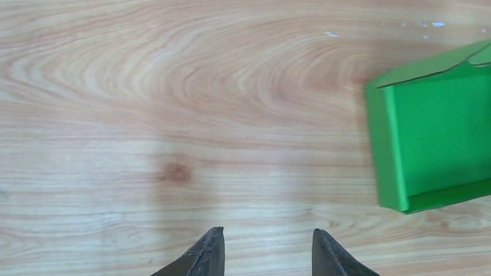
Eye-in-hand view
Operator: Does reaching the bright green thin cardboard box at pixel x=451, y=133 mean moving the hand left or right?
Robot: right
Operator: How far forward, along the gripper's axis, is the bright green thin cardboard box from the tips of the jaws in cm?
Robot: 11.5
